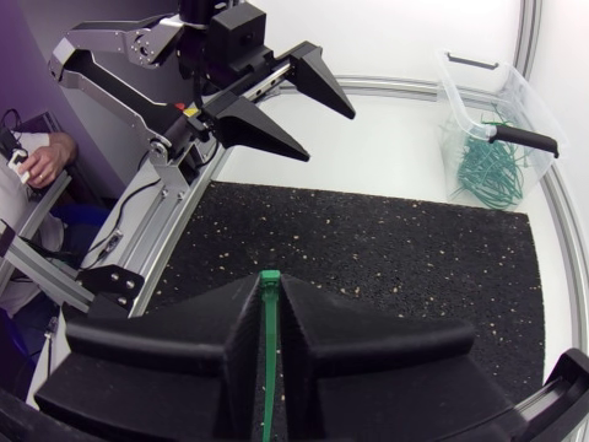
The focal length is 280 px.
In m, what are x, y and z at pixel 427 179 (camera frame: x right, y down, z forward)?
(0.238, -0.070, 0.453)

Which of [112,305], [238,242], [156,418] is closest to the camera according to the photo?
[156,418]

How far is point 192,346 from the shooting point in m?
0.04

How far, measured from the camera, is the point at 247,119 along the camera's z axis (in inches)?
8.36

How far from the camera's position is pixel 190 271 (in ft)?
1.30

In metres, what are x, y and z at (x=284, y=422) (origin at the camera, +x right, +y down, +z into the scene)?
(-0.007, 0.231, 0.258)

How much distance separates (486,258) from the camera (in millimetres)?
336

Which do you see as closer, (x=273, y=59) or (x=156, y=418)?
(x=156, y=418)

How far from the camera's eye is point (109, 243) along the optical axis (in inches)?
17.84

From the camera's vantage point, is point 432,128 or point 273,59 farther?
point 432,128

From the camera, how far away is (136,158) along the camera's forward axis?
56.39 inches

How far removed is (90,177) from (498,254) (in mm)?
1921

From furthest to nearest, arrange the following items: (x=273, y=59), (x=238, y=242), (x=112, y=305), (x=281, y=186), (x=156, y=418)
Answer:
(x=281, y=186), (x=238, y=242), (x=112, y=305), (x=273, y=59), (x=156, y=418)

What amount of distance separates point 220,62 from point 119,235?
41.1 cm

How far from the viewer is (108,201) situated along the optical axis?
1.52 m

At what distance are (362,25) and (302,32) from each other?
152 mm

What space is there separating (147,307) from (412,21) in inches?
30.75

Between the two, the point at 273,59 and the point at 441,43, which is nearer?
the point at 273,59

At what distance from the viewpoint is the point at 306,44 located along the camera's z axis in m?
0.25

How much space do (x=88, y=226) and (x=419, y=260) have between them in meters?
0.93

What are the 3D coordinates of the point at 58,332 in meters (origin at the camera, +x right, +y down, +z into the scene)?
(-0.434, 0.219, 0.351)

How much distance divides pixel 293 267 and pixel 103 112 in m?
1.38

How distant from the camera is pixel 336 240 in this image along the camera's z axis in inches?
15.61
